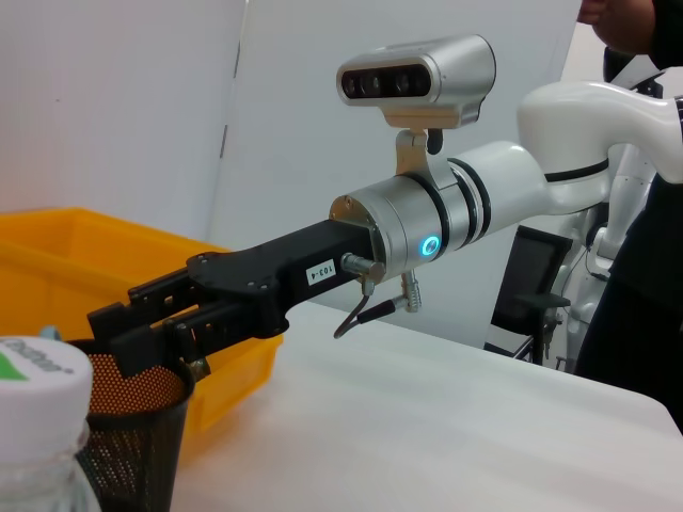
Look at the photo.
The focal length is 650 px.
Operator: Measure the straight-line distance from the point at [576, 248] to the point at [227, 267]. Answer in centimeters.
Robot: Roughly 176 centimeters
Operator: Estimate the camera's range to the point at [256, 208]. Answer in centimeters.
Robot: Roughly 87 centimeters
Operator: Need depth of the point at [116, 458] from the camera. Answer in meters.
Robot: Roughly 0.30 meters
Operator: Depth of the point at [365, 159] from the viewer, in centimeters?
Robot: Roughly 83 centimeters
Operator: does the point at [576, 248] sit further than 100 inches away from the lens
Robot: Nope
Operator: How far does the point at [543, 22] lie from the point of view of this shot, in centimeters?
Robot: Roughly 76 centimeters
